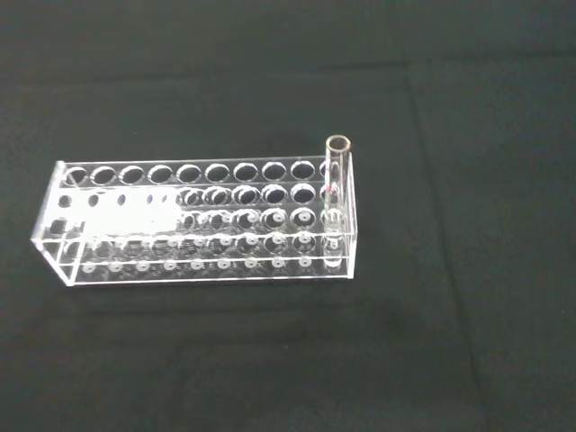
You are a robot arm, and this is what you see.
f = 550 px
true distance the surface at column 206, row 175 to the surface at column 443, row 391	26 centimeters.
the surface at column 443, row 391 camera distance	41 centimeters.
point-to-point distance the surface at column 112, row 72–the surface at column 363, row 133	30 centimeters.
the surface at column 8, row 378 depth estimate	44 centimeters.
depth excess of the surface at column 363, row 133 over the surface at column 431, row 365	14 centimeters.
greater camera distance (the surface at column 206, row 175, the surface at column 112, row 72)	The surface at column 112, row 72.
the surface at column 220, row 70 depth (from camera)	64 centimeters.
